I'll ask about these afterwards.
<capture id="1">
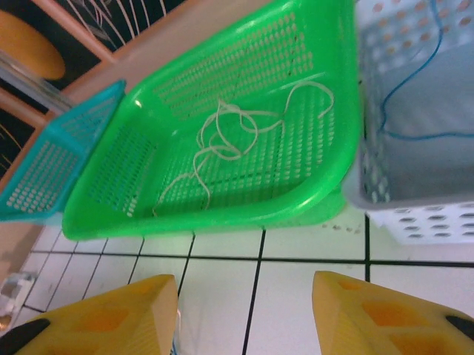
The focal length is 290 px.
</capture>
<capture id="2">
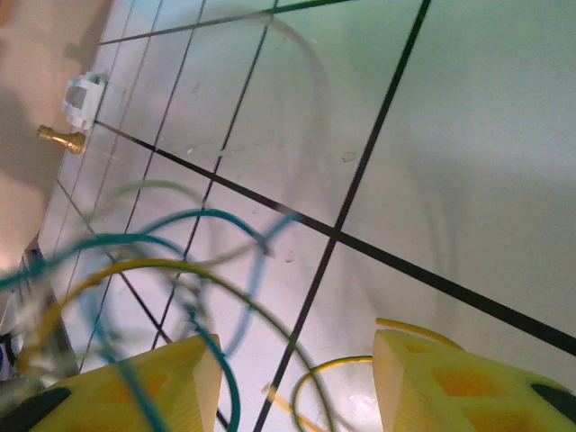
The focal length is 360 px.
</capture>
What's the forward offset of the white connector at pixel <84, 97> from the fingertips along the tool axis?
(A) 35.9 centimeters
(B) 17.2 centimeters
(A)
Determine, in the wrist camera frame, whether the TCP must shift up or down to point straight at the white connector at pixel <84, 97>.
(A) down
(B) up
(B)
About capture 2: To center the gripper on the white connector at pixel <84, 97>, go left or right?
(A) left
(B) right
(A)
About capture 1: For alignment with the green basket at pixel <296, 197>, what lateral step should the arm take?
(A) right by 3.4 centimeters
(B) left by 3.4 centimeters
(A)
